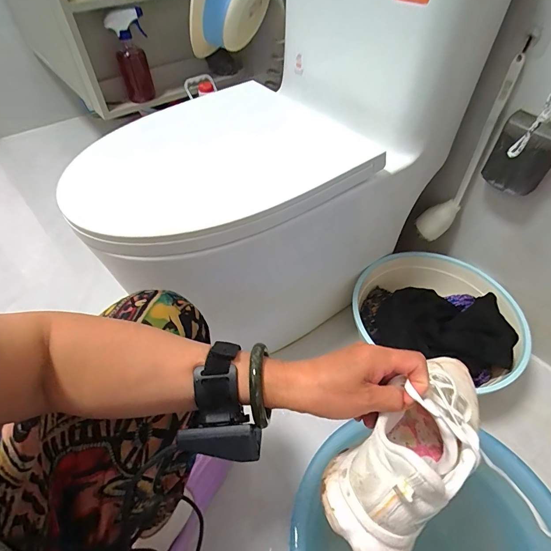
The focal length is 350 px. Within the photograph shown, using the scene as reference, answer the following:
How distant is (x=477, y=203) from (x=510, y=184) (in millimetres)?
105

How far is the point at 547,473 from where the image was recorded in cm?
66.8

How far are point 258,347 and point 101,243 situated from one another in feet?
1.00

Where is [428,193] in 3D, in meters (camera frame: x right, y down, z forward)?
(0.339, -0.182, 0.769)

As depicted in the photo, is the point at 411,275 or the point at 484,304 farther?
the point at 411,275

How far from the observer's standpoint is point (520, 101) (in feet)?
2.01

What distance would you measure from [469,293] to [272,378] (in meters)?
0.70

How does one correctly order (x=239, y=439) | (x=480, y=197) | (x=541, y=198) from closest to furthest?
(x=239, y=439), (x=541, y=198), (x=480, y=197)

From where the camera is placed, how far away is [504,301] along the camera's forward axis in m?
0.80

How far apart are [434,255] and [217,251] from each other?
22.68 inches

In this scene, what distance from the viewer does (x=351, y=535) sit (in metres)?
0.26

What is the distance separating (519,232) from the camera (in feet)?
2.37

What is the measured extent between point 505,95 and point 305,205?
42.4cm

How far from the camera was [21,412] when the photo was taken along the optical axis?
27.9 centimetres

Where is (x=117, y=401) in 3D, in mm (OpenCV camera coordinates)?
(-126, 101, 281)

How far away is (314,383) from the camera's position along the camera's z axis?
28.7cm

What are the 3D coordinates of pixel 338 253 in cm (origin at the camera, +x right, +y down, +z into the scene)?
(13.6, -4.8, 74.8)

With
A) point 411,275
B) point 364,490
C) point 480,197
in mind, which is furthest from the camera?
point 411,275

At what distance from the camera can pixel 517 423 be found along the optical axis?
28.49 inches

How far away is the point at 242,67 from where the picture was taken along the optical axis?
109.6 centimetres

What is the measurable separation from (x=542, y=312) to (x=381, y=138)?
60.6cm

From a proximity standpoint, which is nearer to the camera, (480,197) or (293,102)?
(480,197)

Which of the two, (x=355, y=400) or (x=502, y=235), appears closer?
(x=355, y=400)
